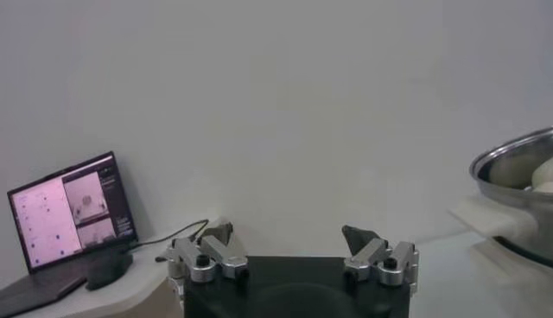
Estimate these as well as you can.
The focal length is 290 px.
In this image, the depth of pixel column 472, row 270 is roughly 505 millimetres.
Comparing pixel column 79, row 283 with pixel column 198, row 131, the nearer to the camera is pixel column 79, row 283.
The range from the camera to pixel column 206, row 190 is 736 millimetres.
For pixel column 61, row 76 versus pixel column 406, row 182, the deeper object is pixel column 61, row 76.
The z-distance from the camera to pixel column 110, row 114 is 765 millimetres.
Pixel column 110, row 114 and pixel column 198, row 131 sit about 261 millimetres from each other.
